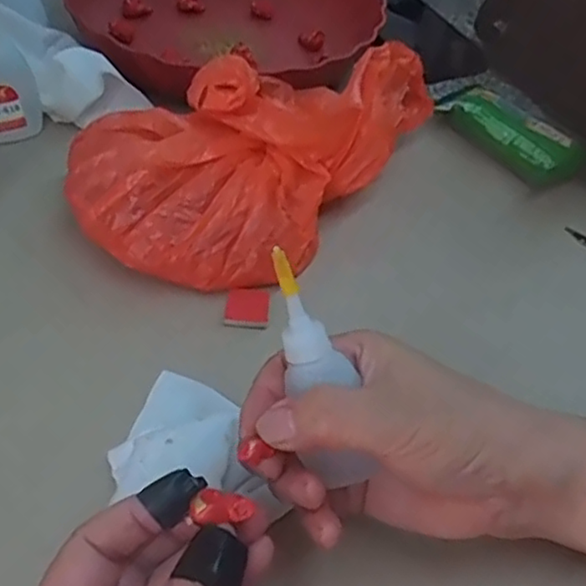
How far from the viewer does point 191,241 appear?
0.352 m

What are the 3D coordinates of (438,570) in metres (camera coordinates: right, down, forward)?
(0.062, 0.118, 0.280)

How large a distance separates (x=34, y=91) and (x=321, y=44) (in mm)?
244

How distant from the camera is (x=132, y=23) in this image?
1.820 feet

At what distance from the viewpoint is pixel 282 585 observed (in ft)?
0.882

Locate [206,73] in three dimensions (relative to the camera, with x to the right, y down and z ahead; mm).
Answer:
(-51, -130, 393)

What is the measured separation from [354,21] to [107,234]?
1.009 feet

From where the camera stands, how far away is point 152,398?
1.045 feet

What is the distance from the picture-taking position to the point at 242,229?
362mm

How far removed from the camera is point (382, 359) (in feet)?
0.835

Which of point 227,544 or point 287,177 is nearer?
point 227,544

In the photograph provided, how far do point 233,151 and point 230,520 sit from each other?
0.227 meters

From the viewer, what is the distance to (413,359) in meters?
0.259

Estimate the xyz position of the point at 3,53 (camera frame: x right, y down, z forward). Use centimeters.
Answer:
(-18.1, -15.0, 41.3)

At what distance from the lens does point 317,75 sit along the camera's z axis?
1.518 ft

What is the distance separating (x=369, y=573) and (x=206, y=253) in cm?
17.6

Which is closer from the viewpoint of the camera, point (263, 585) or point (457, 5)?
point (263, 585)

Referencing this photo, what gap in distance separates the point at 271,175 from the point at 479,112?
188mm

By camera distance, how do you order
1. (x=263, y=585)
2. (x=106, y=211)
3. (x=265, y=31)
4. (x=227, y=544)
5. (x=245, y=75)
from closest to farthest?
(x=227, y=544)
(x=263, y=585)
(x=106, y=211)
(x=245, y=75)
(x=265, y=31)

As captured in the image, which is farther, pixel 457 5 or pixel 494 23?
pixel 457 5

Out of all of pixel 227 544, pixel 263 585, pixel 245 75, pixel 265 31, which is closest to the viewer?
pixel 227 544

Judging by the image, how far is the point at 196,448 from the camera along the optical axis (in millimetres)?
271

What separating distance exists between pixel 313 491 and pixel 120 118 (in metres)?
0.262
